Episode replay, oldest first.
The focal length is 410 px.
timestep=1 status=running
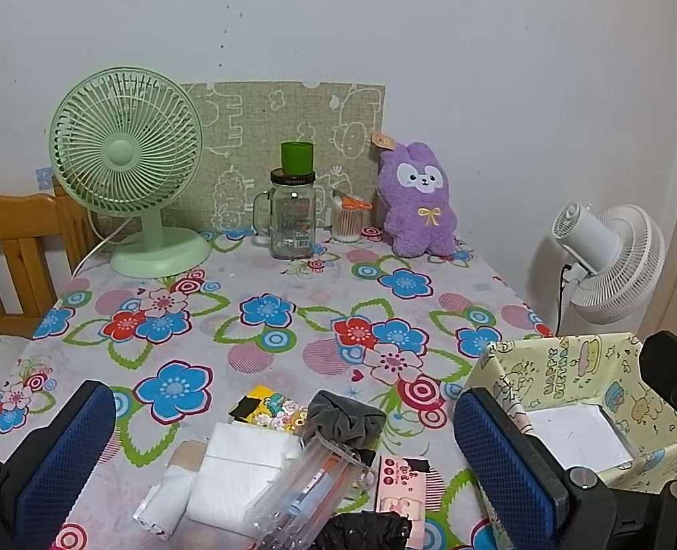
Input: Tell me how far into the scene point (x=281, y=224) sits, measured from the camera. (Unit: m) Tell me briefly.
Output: Somewhere near 0.645 m.
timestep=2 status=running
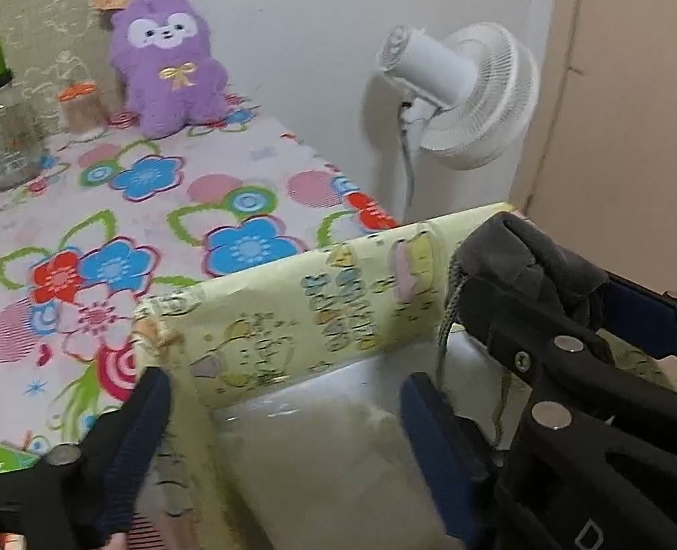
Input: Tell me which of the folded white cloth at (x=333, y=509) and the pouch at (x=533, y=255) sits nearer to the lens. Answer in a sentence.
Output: It looks like the pouch is nearer.
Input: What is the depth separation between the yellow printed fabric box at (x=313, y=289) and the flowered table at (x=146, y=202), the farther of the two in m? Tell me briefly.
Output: 0.180 m.
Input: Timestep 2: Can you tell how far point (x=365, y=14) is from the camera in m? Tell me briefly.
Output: Estimated at 0.647 m.
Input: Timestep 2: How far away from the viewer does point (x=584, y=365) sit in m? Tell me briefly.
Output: Around 0.071 m.
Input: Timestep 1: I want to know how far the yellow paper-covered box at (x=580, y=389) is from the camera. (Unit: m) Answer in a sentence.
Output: The yellow paper-covered box at (x=580, y=389) sits about 0.365 m away.
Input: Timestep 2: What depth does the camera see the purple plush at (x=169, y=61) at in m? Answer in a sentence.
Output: I'd say 0.420 m.
